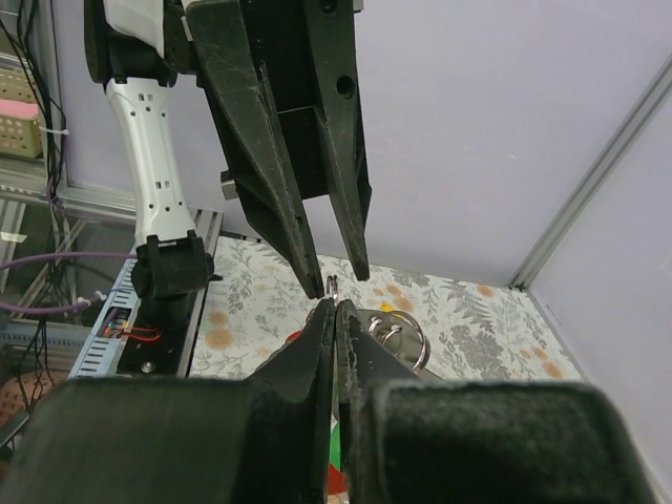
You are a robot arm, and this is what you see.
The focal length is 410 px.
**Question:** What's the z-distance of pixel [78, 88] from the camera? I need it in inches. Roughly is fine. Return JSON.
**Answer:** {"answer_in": 26}

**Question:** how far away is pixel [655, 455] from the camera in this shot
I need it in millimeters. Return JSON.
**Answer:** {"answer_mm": 661}

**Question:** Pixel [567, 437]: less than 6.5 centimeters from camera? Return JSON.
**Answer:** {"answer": true}

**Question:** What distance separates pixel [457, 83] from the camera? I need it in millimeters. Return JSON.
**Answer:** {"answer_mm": 725}

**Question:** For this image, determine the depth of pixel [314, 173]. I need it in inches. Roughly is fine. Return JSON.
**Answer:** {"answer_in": 9}

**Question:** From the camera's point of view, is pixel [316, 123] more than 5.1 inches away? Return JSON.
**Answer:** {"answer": true}

